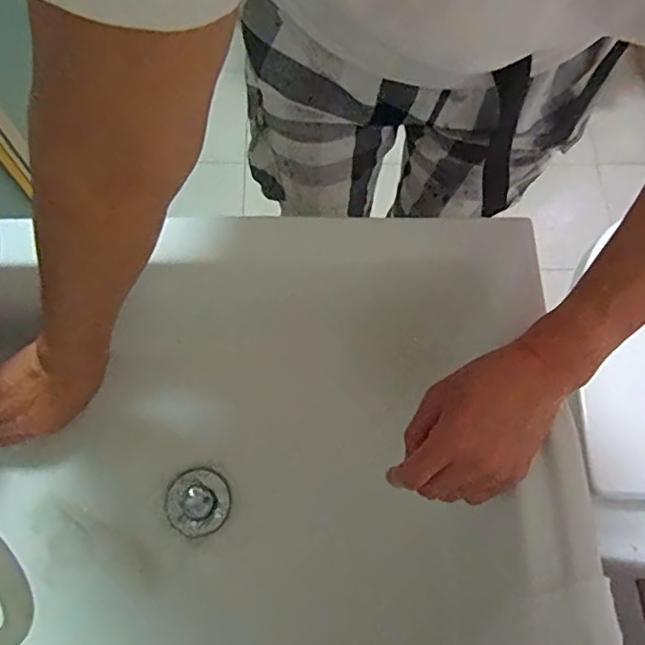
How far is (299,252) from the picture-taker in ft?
1.638

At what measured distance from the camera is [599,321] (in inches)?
14.85

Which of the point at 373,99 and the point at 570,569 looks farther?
the point at 373,99

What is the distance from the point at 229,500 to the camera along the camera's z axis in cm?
56.7

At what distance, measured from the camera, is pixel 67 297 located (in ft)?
1.359

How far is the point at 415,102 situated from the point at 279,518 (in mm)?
422

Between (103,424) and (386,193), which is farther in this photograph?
(386,193)

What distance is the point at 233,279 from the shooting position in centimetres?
51.7

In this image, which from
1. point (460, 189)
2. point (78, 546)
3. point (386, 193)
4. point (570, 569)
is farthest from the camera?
point (386, 193)

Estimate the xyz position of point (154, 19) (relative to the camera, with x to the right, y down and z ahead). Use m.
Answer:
(-0.056, -0.101, 0.192)

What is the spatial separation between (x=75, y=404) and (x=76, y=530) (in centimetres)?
12.7

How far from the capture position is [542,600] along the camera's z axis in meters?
0.369

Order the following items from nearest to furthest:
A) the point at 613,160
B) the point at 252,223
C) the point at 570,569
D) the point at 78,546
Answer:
the point at 570,569, the point at 252,223, the point at 78,546, the point at 613,160

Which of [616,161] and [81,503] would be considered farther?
[616,161]

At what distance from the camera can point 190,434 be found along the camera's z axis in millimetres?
581

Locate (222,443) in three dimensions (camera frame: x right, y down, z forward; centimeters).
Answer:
(-10.2, 12.3, 58.3)

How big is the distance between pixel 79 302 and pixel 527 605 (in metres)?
0.371

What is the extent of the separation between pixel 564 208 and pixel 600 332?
1.253 m

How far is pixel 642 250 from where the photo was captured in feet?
1.238

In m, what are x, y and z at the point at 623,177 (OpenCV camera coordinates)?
(0.762, -0.366, 1.453)

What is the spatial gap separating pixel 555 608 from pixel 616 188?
4.445 feet

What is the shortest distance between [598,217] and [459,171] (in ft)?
3.060

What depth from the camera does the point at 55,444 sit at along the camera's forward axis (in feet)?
1.842
